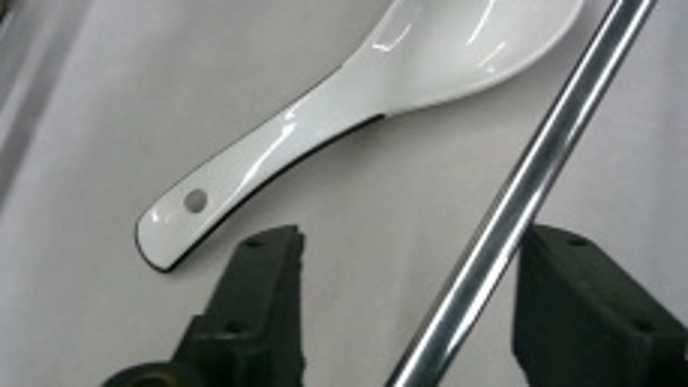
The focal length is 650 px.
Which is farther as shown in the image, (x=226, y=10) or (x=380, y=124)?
(x=226, y=10)

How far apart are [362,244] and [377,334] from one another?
0.91 inches

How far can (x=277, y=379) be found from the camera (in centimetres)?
7.6

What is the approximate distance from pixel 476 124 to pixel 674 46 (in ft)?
0.190

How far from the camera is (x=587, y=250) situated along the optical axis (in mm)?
90

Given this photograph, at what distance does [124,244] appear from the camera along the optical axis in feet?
0.559

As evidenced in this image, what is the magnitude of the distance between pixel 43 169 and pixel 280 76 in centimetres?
7.0

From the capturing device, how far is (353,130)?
16.4cm

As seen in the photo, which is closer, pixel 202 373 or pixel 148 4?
pixel 202 373

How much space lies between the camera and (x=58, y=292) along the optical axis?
0.167 meters

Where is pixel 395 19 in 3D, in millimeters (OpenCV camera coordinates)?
(14, -46, 176)

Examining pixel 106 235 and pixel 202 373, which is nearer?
pixel 202 373

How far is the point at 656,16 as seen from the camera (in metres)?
0.180

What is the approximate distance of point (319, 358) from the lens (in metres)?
0.153

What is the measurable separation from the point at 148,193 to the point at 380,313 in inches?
2.76

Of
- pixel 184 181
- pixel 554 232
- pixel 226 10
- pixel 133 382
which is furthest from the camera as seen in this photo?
pixel 226 10

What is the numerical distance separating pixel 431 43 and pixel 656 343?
0.118 meters

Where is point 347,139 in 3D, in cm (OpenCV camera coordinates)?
(0.1, -1.4, 17.5)

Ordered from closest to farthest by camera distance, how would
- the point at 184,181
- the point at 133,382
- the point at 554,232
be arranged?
the point at 133,382, the point at 554,232, the point at 184,181

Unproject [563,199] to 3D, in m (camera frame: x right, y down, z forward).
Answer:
(0.055, 0.002, 0.162)

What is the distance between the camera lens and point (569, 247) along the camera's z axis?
9.2cm

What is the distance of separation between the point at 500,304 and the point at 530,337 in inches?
2.27

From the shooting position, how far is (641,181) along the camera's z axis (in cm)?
16.1
